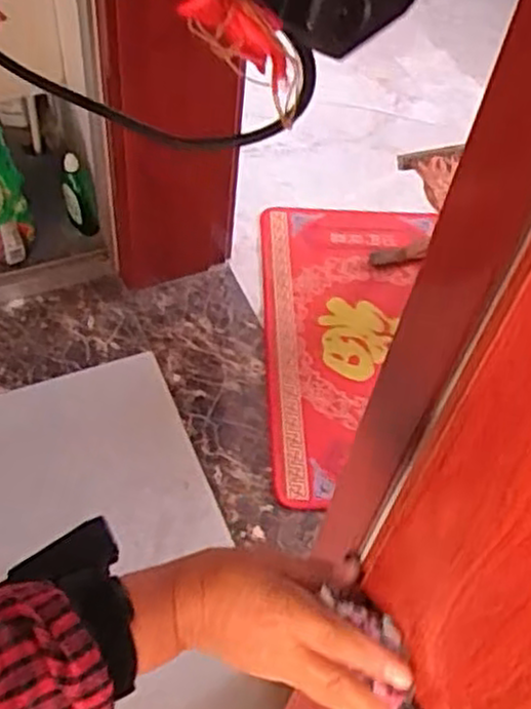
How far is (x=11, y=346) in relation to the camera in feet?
4.69

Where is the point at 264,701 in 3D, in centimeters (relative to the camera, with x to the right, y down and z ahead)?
(-0.2, 48.1, 106.2)

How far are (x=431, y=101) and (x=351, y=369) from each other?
78.3cm

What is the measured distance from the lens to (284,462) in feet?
4.42

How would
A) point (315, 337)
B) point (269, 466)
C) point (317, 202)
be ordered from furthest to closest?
1. point (317, 202)
2. point (315, 337)
3. point (269, 466)

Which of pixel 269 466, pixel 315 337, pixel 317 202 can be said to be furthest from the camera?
pixel 317 202

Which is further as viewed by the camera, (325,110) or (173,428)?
(325,110)

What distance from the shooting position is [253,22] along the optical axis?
8.84 inches

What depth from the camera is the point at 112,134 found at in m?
1.54

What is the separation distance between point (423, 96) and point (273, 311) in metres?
0.73

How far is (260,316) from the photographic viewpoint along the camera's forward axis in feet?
4.88

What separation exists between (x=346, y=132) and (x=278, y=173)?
0.693ft

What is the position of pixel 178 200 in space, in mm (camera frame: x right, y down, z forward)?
(-182, -323, 1556)

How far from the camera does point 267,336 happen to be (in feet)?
4.82

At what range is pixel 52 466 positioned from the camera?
4.341 feet

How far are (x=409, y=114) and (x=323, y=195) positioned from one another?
33.7cm

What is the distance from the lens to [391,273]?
1560 millimetres

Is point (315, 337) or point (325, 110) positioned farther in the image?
point (325, 110)

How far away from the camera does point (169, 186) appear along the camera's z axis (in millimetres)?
1552

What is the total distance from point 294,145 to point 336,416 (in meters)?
0.66

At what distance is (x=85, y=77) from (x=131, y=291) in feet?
1.45

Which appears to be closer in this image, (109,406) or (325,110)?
(109,406)

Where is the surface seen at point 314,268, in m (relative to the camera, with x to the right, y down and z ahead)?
(0.100, -0.181, 1.568)
